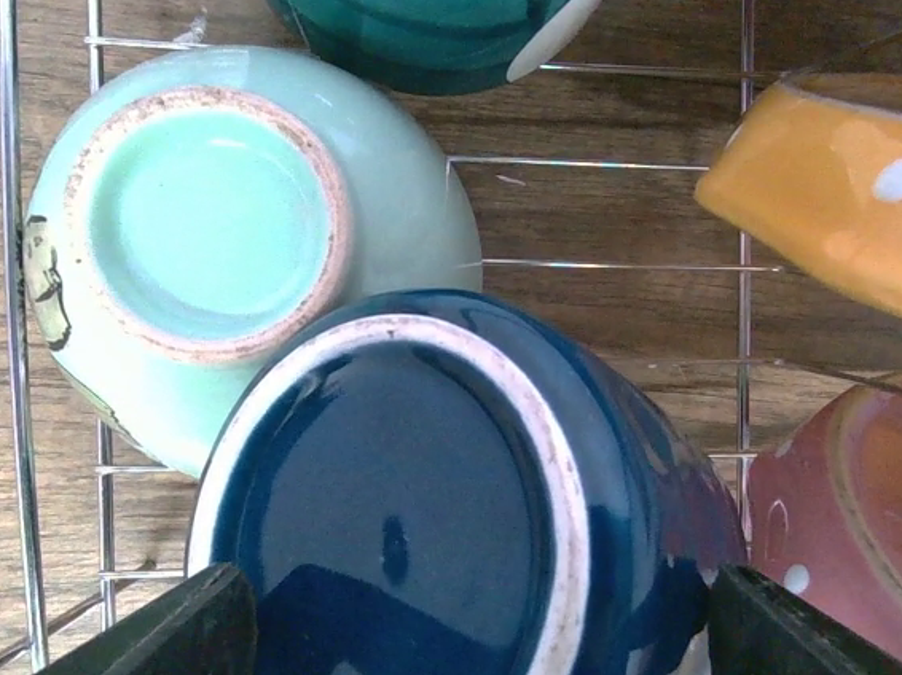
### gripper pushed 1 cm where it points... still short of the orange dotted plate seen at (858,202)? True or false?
True

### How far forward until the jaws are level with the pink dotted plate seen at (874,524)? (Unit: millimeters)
34 mm

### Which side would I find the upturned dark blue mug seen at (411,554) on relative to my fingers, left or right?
Left

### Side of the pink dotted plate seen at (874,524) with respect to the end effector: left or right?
Right

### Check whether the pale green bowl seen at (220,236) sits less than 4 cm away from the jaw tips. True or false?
False

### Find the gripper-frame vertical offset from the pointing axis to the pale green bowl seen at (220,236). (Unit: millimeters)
Up by 46 mm

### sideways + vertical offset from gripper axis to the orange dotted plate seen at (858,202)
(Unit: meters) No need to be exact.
Right by 0.06 m, up by 0.06 m

